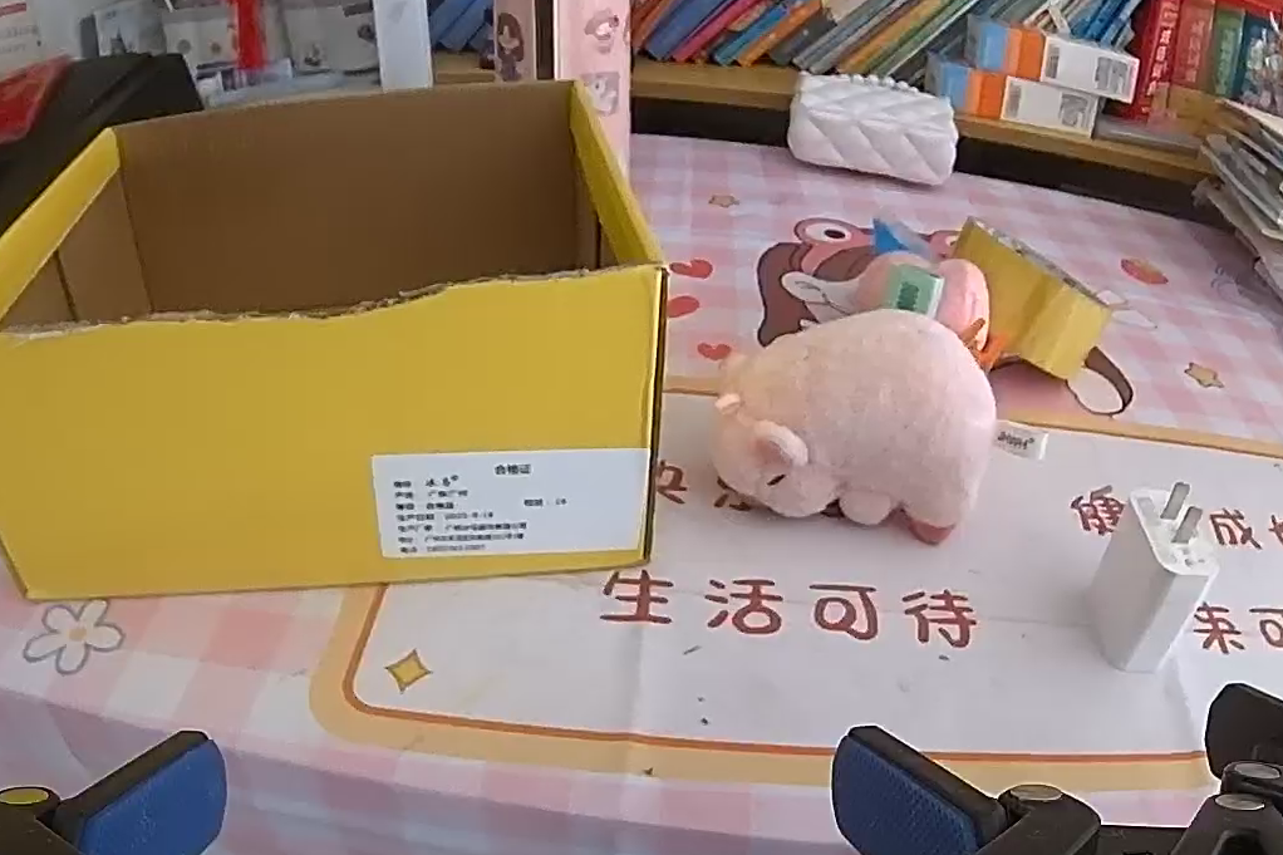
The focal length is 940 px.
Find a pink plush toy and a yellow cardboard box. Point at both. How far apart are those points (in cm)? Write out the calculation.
Pink plush toy: at (874, 412), depth ≈ 29.9 cm
Yellow cardboard box: at (357, 338), depth ≈ 25.9 cm
Gap across the image ≈ 16.5 cm
Depth gap = 29.9 - 25.9 = 4.0 cm
Straight-line distance = √(gap across the image² + depth gap²) = √(16.5² + 4.0²) = 17.0 cm
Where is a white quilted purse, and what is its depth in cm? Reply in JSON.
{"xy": [866, 123], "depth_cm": 58.1}
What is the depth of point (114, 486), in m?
0.28
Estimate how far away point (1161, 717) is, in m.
0.26
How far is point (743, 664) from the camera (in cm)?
29.2
